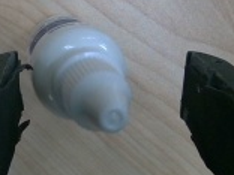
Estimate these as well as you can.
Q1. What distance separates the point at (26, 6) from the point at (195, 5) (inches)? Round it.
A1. 3 in

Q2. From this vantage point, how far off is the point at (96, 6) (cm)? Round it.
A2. 14 cm

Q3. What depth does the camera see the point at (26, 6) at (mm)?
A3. 135 mm

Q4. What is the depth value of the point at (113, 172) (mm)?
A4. 171 mm

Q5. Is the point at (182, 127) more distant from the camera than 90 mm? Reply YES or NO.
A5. YES

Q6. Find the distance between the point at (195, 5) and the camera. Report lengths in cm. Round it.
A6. 16 cm

